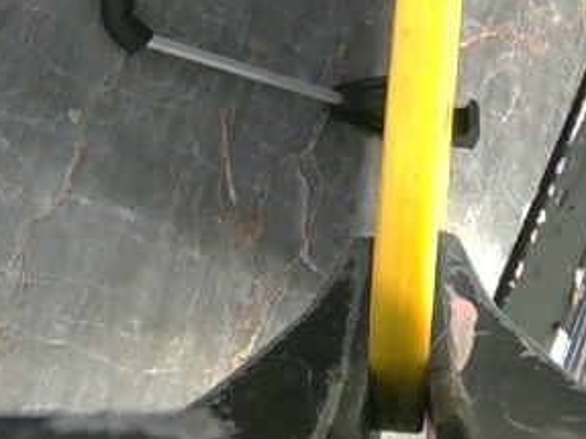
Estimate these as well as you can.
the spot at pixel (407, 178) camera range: 91mm
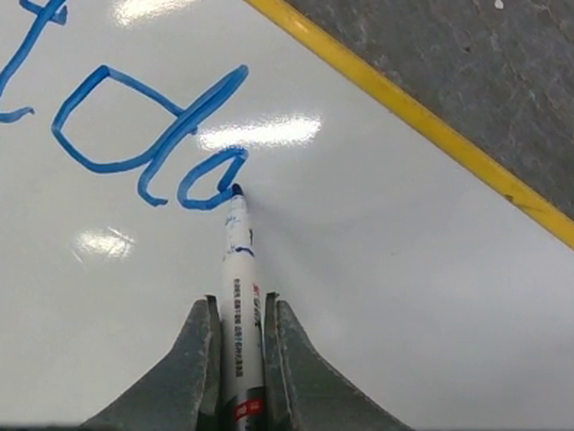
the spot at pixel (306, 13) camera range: 402mm
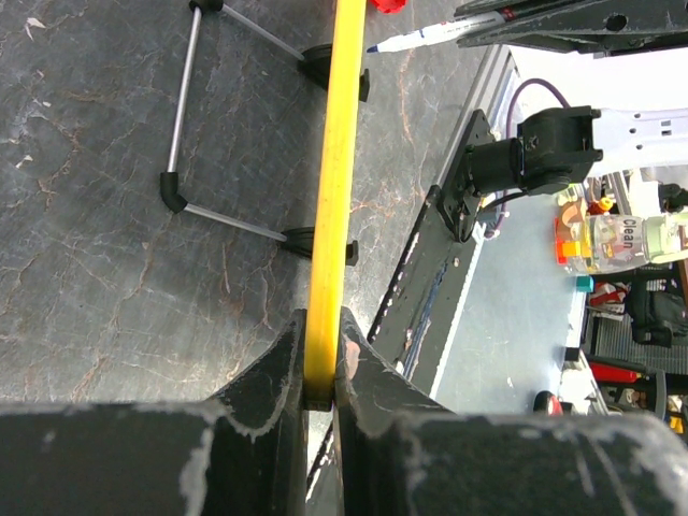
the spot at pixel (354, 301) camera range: 419mm
